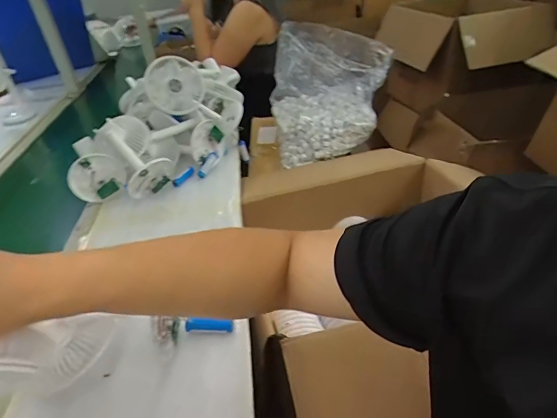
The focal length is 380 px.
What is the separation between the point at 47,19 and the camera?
4.843 ft

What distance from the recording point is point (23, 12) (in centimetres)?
143.5

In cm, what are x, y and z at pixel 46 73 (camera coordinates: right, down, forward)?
(-96.1, -56.1, 159.5)

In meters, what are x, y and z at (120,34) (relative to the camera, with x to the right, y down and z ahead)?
(-0.980, -1.082, 2.389)

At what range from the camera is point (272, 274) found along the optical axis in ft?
1.166

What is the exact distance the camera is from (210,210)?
759 millimetres

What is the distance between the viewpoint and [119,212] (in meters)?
0.826

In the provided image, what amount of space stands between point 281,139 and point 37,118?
874 millimetres

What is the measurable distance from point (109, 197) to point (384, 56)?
0.796 m

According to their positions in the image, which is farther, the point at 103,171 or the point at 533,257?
the point at 103,171

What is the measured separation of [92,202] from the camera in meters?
0.838

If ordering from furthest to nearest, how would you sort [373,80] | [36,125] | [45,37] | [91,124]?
[91,124] > [45,37] > [36,125] > [373,80]

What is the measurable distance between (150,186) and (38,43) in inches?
45.17

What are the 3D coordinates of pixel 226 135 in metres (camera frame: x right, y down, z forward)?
(-0.127, -0.179, 0.944)

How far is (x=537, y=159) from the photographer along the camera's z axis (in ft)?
3.833

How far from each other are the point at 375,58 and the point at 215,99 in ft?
1.484

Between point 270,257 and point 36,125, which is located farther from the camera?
point 36,125

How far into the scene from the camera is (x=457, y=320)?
0.235m

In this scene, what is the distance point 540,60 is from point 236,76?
821 mm

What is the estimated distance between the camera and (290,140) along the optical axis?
1064 mm

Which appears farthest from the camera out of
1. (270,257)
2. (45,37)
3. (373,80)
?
(45,37)

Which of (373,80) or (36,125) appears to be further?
(36,125)

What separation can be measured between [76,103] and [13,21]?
34.9 centimetres
